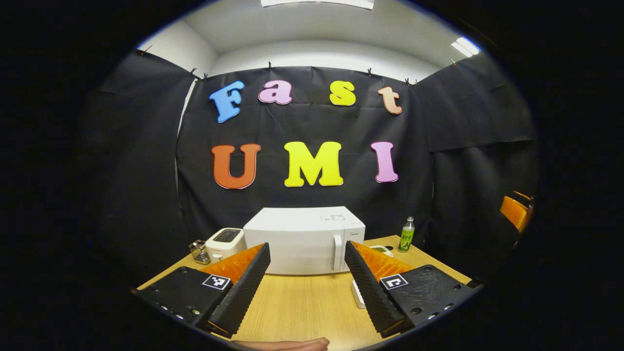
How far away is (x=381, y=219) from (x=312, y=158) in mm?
637

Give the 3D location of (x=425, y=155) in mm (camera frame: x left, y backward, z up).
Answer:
(-868, -939, 196)

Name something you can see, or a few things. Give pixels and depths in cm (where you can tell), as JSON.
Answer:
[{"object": "white microwave oven", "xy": [302, 239], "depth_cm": 45.6}, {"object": "small wire holder", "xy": [197, 251]}, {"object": "wooden table", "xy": [307, 307]}, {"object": "orange chair", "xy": [516, 209]}, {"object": "white toaster", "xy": [224, 243], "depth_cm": 44.9}]

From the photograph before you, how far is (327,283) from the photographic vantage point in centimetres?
42.0

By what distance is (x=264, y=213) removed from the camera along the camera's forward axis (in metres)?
0.64

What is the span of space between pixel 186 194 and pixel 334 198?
38.20 inches

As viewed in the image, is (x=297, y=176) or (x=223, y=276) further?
(x=297, y=176)

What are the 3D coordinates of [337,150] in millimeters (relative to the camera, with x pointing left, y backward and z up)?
(-160, -929, 192)

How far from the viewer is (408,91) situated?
0.95m

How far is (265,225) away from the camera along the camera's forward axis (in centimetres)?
47.6

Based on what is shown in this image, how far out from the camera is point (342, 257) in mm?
466

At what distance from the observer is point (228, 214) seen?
84.5 cm

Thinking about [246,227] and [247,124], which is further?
[247,124]

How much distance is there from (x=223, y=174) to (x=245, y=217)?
326 millimetres

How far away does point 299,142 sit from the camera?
2.968 feet

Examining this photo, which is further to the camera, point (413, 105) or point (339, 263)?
point (413, 105)

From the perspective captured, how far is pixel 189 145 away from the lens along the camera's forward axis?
2.592 feet

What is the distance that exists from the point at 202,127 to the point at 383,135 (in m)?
1.23
